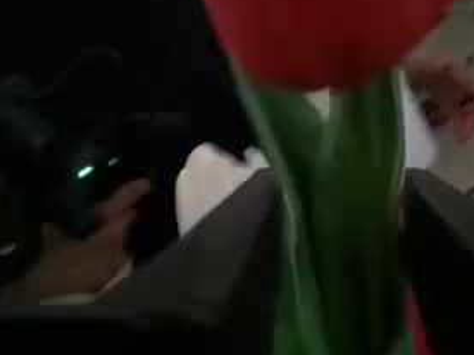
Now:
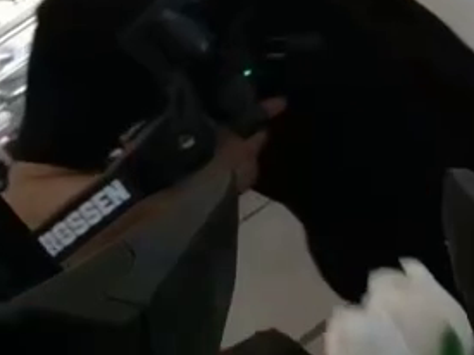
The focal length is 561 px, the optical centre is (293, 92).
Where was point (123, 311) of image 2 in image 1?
on the gripper
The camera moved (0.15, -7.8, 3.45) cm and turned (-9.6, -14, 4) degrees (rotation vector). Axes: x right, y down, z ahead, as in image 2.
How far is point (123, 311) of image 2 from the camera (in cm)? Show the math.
Match in image 1: it moves with the camera, so can't triangulate
Depth by eye ≈ 5.7 cm
